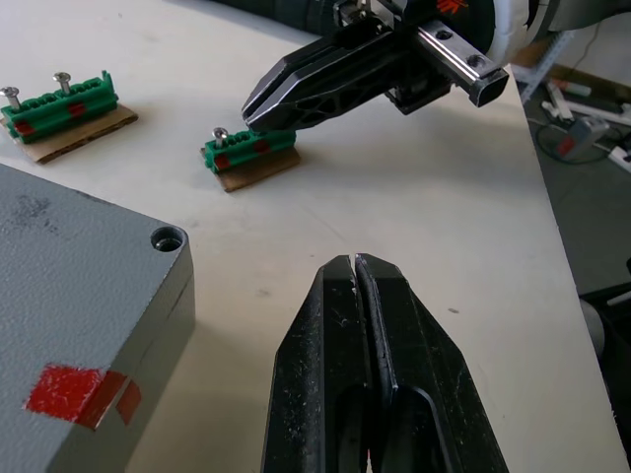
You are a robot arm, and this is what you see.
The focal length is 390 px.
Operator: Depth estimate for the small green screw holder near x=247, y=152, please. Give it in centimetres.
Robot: 18.4
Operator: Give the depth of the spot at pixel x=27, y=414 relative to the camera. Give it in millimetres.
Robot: 71
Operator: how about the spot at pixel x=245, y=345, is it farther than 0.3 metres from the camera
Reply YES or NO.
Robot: NO
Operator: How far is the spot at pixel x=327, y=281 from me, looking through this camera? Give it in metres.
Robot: 0.079
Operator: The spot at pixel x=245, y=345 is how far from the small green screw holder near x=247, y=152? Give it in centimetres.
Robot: 9.1
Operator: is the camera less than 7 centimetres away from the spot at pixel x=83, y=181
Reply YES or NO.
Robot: NO
